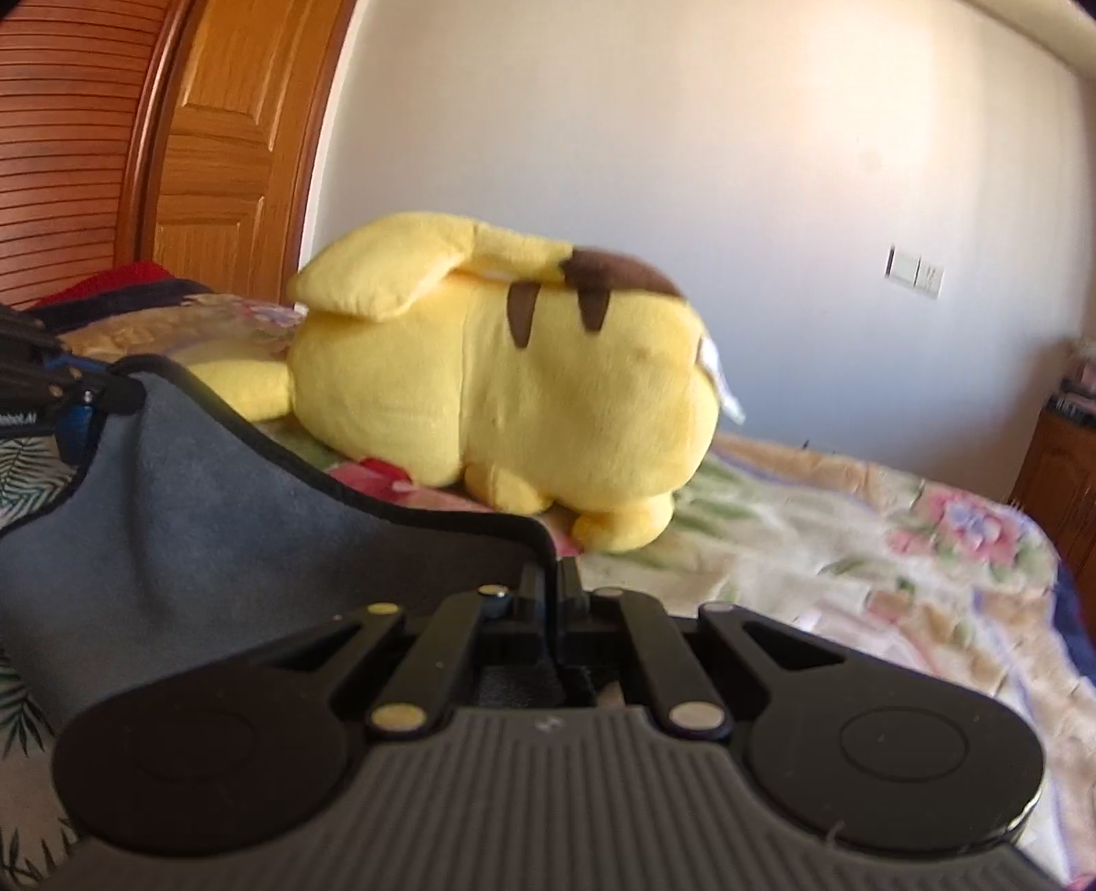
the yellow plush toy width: 0.210m.
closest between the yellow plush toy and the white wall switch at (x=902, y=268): The yellow plush toy.
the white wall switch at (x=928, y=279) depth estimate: 0.996m.
